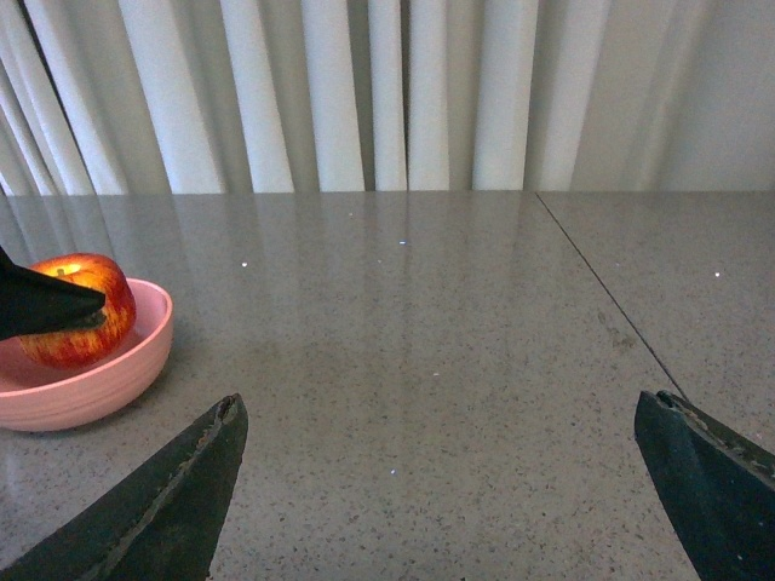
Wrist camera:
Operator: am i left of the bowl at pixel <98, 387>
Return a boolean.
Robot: False
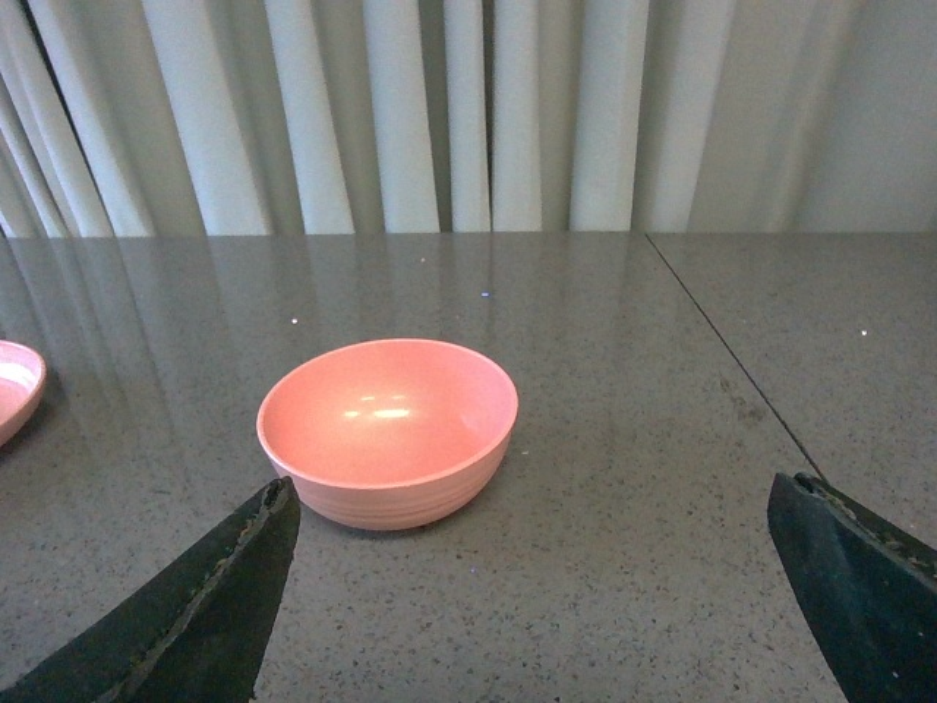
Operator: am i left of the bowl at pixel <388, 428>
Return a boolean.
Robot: False
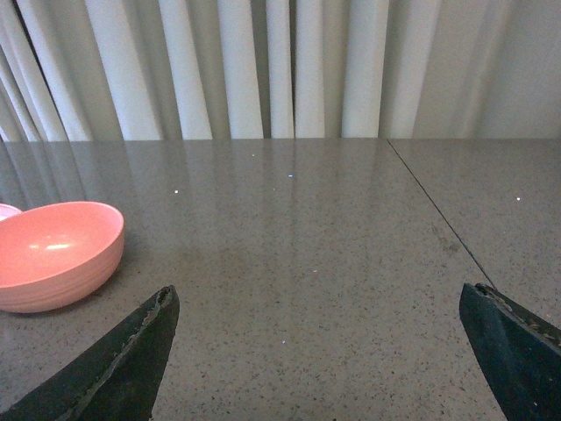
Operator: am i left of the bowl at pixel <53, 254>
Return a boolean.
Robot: False
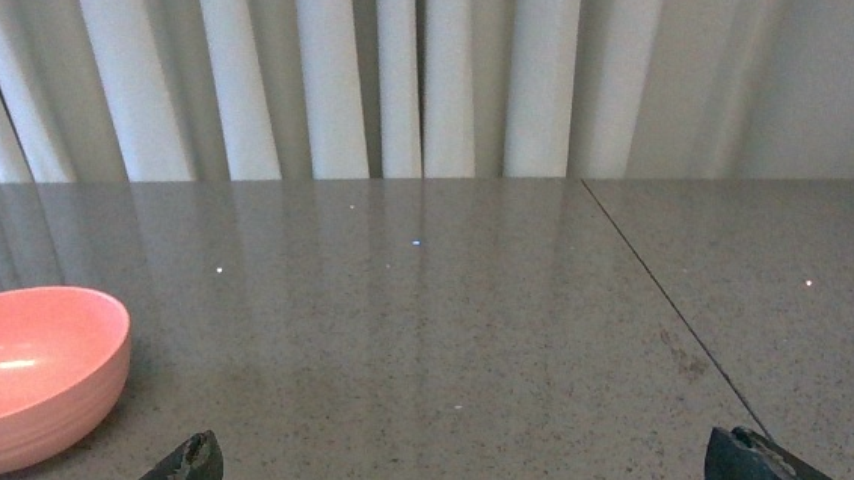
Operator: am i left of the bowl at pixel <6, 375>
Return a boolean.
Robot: False
